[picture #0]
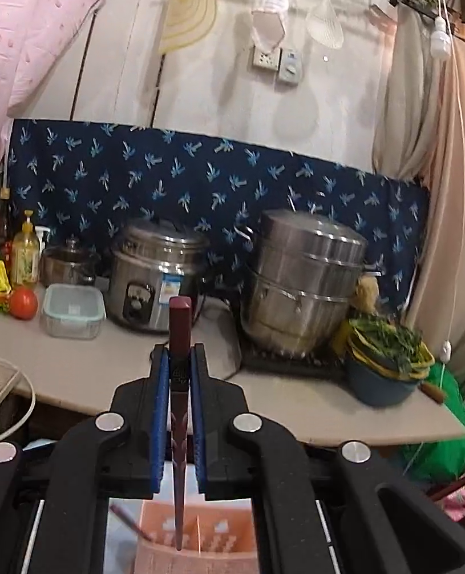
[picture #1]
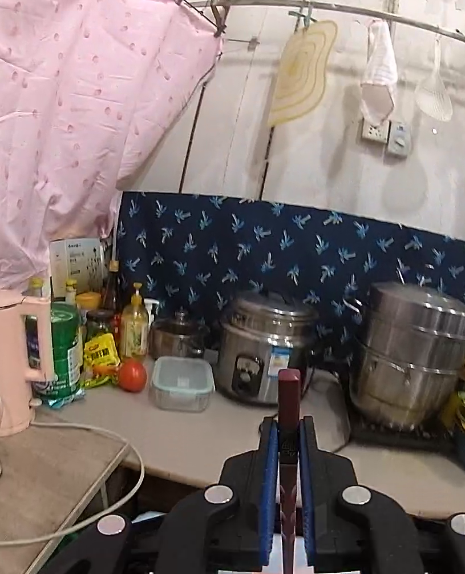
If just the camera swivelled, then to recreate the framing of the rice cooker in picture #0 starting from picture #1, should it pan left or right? Right
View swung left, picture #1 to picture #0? No
